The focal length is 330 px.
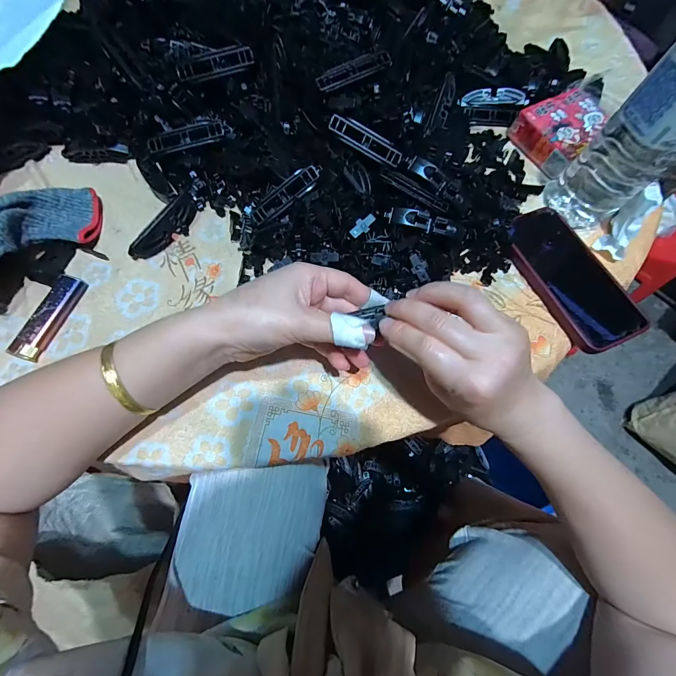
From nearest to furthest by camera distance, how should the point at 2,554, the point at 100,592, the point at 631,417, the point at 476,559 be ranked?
the point at 2,554 < the point at 476,559 < the point at 100,592 < the point at 631,417

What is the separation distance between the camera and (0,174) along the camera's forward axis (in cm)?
35.4

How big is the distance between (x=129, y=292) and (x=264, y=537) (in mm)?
254

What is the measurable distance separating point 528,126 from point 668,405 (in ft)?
3.635

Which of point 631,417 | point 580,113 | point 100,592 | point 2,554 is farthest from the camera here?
point 631,417

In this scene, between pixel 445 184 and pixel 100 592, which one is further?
pixel 100 592

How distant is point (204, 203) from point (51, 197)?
0.437ft

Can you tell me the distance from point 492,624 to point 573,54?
0.750 metres

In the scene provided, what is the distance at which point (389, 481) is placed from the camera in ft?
2.870

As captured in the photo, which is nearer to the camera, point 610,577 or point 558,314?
point 610,577

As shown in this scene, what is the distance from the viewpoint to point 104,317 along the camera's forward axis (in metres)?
0.295

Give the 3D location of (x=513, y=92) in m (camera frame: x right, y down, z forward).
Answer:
(0.215, -0.301, 0.406)

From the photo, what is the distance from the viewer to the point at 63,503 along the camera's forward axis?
1.707 feet

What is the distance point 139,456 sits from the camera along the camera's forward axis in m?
0.256

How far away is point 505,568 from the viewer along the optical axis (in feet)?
1.004

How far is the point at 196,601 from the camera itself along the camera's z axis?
30.2 cm

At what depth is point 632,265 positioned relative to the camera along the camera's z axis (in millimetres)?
360

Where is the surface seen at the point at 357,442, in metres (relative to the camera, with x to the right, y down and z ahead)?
(0.016, 0.085, 0.270)

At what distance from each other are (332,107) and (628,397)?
1.354 m

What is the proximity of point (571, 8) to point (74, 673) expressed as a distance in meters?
0.965

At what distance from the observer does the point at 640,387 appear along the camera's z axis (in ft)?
3.841

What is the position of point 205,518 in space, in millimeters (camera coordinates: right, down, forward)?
(-117, 160, 294)

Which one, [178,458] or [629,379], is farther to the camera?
[629,379]
